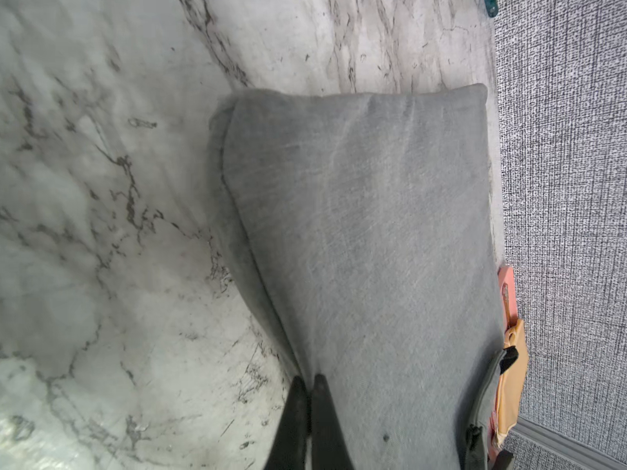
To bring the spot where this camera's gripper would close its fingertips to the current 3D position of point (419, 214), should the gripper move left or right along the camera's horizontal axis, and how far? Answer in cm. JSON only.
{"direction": "right", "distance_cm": 9.0}

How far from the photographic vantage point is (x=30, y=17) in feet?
0.27

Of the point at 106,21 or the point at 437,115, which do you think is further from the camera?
the point at 437,115

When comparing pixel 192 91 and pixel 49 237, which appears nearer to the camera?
pixel 49 237

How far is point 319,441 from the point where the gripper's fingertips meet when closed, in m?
0.03

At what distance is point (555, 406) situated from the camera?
71.1 cm

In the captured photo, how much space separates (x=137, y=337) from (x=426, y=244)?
203 mm

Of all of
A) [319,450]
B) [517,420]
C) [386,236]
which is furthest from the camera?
[517,420]

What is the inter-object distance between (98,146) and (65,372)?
8.3 centimetres

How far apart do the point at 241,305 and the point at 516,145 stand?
1.890 feet

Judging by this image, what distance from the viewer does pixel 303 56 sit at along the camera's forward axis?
0.17m

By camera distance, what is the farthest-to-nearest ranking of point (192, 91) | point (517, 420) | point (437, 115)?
point (517, 420) > point (437, 115) > point (192, 91)

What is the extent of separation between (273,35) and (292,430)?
0.17m

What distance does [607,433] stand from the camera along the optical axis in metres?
0.66

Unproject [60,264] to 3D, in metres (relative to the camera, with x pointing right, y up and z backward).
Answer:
(-0.095, -0.010, -0.093)

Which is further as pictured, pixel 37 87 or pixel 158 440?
pixel 158 440

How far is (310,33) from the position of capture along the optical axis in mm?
168

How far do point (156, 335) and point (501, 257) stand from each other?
0.66 m

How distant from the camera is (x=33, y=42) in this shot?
0.275ft

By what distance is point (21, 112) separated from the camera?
0.272 feet

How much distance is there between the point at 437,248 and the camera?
23.7 cm

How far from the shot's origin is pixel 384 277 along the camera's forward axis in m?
0.17

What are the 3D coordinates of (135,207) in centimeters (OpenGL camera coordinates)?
(-7.6, 1.1, -10.8)

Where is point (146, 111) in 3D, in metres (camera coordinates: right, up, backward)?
(-0.071, 0.049, -0.108)

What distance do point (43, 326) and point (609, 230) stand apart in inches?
28.61

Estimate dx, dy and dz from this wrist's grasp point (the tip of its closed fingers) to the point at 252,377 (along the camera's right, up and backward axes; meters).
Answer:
(-0.032, -0.031, -0.063)

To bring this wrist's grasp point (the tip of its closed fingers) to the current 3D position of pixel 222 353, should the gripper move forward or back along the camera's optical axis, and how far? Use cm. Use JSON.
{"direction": "forward", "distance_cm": 4.8}
